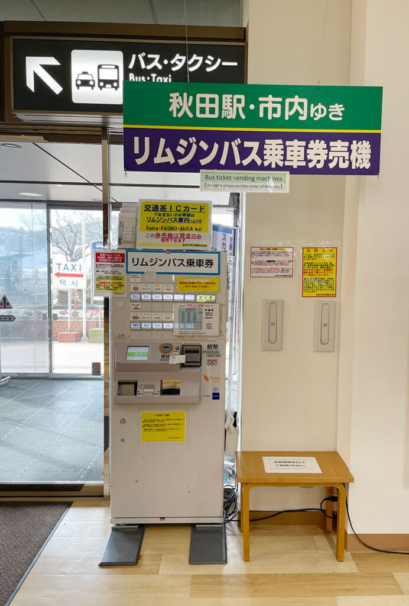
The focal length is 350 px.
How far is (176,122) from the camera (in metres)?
1.83

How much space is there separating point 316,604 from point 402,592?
515 millimetres

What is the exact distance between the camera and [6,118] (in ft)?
8.13

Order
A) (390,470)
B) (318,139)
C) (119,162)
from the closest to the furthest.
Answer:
(318,139), (390,470), (119,162)

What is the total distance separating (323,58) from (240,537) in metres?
3.32

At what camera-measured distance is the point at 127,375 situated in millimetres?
2291

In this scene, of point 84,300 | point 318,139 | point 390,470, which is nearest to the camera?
point 318,139

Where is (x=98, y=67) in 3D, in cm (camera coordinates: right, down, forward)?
(-70, -155, 233)

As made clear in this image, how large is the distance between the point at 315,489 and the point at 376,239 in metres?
1.80

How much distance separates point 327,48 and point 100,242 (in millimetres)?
2077

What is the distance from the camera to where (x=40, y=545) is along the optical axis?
2.33 meters

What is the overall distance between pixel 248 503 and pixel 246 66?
2.85m

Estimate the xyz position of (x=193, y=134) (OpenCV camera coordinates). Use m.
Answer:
(-0.06, -0.87, 1.84)

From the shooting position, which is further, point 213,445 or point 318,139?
point 213,445

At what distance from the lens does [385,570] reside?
7.06 feet

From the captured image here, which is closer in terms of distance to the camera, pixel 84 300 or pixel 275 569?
pixel 275 569

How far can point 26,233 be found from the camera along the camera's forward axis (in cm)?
445

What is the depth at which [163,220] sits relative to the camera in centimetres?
238

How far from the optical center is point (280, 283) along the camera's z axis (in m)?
2.48

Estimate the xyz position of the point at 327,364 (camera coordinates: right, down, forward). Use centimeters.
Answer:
(88, 44, 252)

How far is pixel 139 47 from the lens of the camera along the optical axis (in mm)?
2326

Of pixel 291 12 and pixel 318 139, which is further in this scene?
pixel 291 12

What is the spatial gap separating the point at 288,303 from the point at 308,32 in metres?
1.83
